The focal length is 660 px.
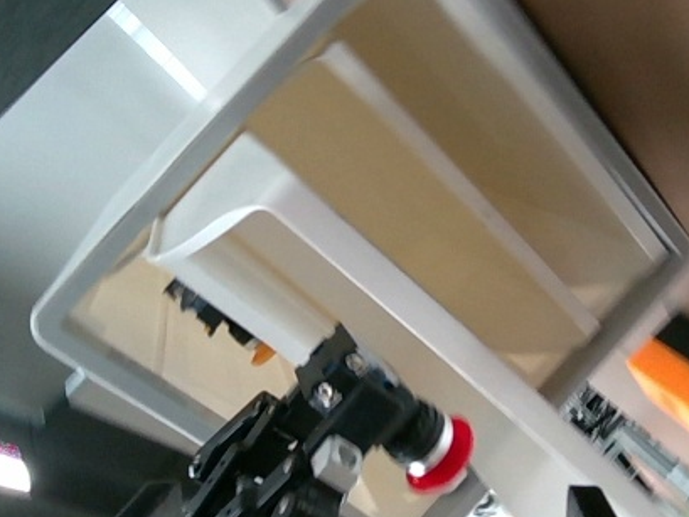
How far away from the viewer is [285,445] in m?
0.26

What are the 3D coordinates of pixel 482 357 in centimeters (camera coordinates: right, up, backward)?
(5.4, -3.9, -25.2)

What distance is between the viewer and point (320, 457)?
0.735ft

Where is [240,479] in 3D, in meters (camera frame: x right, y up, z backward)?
(-0.039, -0.084, -0.252)

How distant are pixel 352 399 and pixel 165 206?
15.5 centimetres

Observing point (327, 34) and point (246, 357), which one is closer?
point (327, 34)

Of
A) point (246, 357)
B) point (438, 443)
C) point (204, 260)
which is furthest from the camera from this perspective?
point (246, 357)

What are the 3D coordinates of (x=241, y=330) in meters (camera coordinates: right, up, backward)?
(-0.064, -0.046, -0.421)

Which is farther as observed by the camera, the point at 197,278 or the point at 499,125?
the point at 499,125

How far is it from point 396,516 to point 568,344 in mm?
162

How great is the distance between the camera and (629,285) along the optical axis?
42.6cm

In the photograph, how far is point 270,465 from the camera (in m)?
0.26

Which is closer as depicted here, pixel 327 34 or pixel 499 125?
pixel 327 34

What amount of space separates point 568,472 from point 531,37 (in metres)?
0.23

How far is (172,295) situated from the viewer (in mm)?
405

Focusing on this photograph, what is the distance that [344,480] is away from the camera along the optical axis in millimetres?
223

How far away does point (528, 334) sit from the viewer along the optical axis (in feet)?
1.41

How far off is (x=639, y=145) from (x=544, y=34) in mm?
86

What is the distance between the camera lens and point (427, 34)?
0.37m

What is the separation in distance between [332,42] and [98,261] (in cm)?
15.7

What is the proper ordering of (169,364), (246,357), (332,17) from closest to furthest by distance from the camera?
(332,17) → (169,364) → (246,357)

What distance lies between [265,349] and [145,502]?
0.28m

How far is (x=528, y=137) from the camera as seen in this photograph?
0.41m
